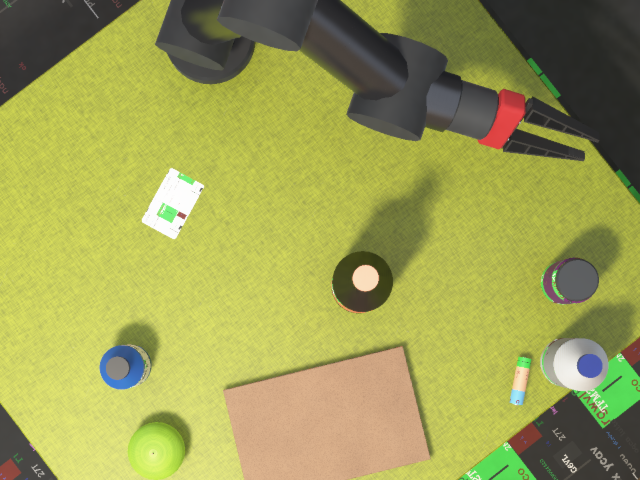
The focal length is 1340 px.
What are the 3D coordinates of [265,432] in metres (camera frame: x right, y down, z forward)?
(-0.074, 0.263, 1.825)

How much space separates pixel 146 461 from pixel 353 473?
28.1cm

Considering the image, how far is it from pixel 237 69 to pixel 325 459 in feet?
1.799

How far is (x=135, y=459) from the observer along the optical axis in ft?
5.842

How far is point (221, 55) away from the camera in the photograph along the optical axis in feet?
5.668

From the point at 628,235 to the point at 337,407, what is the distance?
47.0 centimetres

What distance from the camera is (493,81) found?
187.7 centimetres

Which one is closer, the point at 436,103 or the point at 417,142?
the point at 436,103

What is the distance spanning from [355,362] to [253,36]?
545mm

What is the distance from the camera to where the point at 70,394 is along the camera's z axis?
1849 mm

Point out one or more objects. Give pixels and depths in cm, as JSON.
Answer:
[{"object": "bottle", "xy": [125, 366], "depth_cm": 173.1}, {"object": "jar", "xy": [569, 281], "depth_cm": 173.9}]

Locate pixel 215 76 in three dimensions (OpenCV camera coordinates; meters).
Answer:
(-0.144, -0.225, 1.842)

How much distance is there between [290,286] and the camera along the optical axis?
185.8cm

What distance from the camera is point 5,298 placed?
6.095ft

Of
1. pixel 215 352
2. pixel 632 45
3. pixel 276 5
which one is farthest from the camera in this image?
pixel 632 45

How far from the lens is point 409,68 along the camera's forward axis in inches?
62.89

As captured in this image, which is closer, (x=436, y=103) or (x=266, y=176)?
(x=436, y=103)

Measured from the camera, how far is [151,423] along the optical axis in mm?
1805
